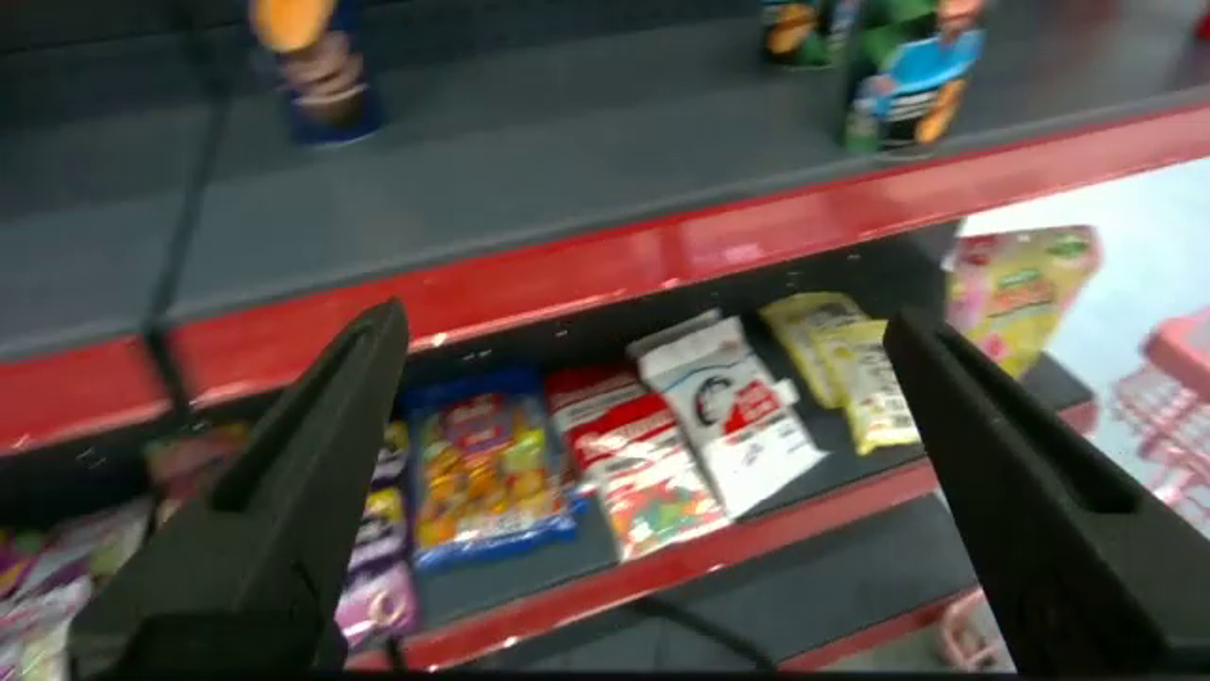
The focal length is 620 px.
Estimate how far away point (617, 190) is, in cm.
36.8
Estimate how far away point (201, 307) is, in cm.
30.4
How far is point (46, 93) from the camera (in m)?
0.462
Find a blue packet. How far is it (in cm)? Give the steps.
Pixel: (494, 507)
Edge pixels: (414, 482), (560, 451)
Size in pixels = √((560 − 414)² + (482 − 451)²) = 149 px
Real size ≈ 16.1 cm
Depth = focal length × real size ÷ size in pixels = 620 × 16.1 ÷ 149 = 67.0 cm
